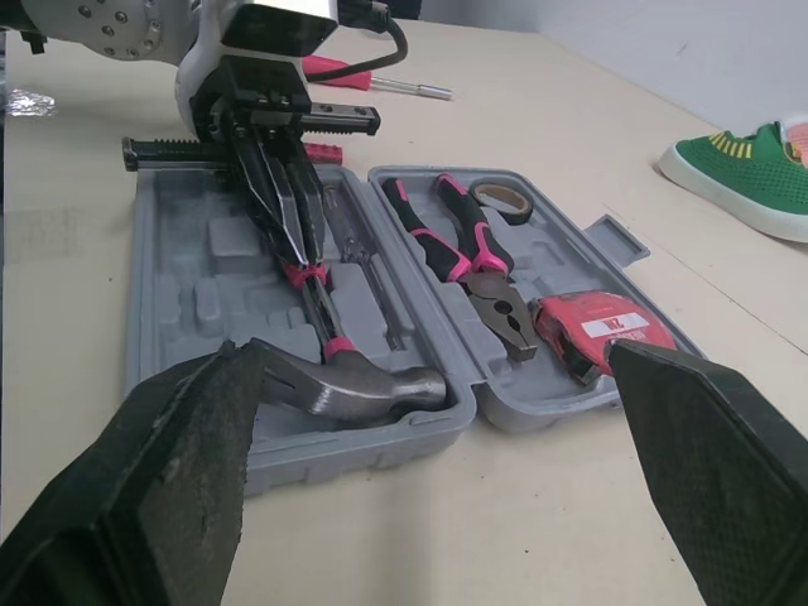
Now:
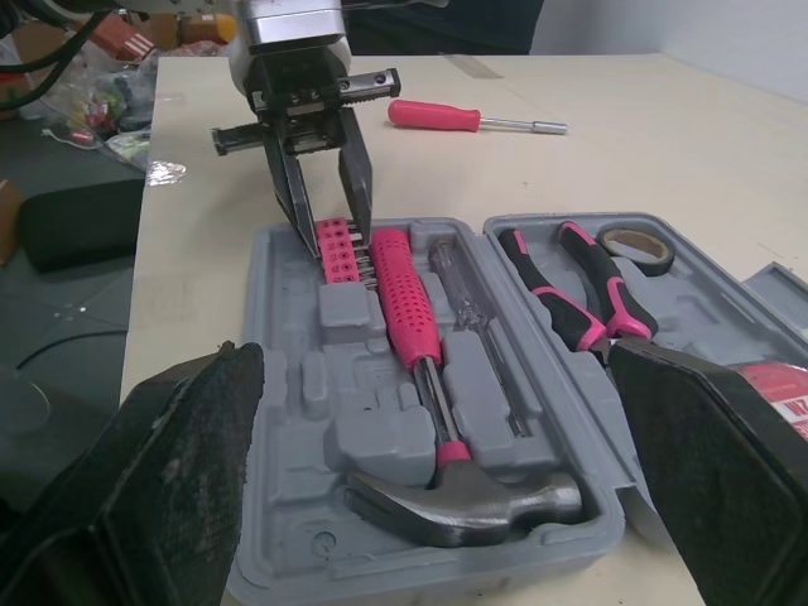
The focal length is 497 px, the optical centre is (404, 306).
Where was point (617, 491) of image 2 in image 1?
[473, 386]
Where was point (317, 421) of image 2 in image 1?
[211, 337]
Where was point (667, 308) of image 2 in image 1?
[523, 250]
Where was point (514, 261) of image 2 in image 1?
[395, 207]
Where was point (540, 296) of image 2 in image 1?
[417, 236]
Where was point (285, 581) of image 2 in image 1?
hidden
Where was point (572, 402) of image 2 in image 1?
[440, 320]
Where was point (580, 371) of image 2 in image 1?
[447, 297]
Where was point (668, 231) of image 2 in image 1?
[529, 188]
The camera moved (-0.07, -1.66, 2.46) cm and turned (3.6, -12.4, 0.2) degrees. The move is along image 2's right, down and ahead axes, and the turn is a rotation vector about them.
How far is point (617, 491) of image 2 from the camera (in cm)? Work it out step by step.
Same point in image 1: (473, 386)
Lens distortion: small
With the camera's turn undone = (473, 386) rotated by (-3.6, 12.4, -0.2) degrees = (590, 424)
Disparity in y = 424 - 491 = -67 px
Pixels from centre = 424 - 306 = 118 px
Depth = (focal length * move down - pixels from centre * move ahead) / disparity = (497 * (-1.66) - 118 * 2.46) / (-67) = (-825.02 - 290.28) / (-67) = -1115.3 / (-67) = 16.6 cm
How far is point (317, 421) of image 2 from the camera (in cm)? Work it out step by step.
Same point in image 1: (211, 337)
Lens distortion: small
With the camera's turn undone = (211, 337) rotated by (-3.6, 12.4, -0.2) degrees = (326, 366)
Disparity in y = 366 - 421 = -55 px
Pixels from centre = 366 - 306 = 60 px
Depth = (focal length * move down - pixels from centre * move ahead) / disparity = (497 * (-1.66) - 60 * 2.46) / (-55) = (-825.02 - 147.6) / (-55) = -972.62 / (-55) = 17.7 cm
